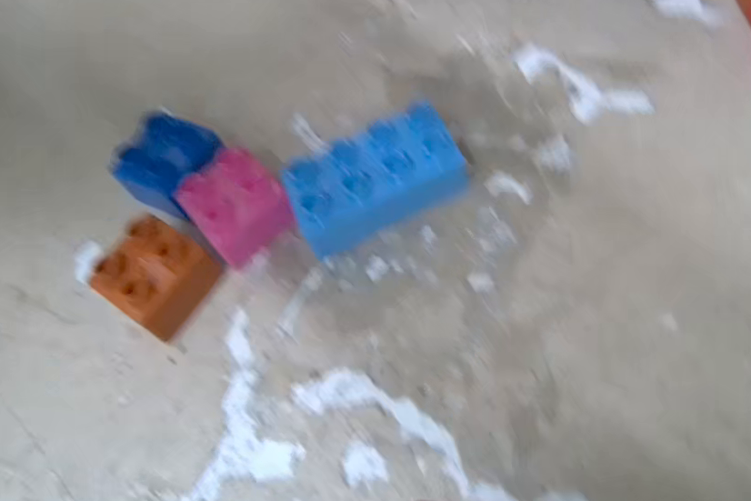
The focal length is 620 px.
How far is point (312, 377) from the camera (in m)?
0.212
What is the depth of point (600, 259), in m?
0.218
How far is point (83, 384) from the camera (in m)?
0.223
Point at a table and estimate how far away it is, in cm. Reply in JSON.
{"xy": [714, 345], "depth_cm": 19.8}
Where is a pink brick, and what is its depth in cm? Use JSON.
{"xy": [231, 202], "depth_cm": 23.1}
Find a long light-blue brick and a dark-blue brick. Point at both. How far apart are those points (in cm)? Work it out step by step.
Long light-blue brick: pixel (374, 187), depth: about 22.5 cm
Dark-blue brick: pixel (162, 159), depth: about 24.2 cm
Difference in the image plane: about 8.6 cm
Depth difference = 24.2 - 22.5 = 1.7 cm
Distance = sqrt(difference in the image plane^2 + depth difference^2) = sqrt(8.6^2 + 1.7^2) = 8.8 cm
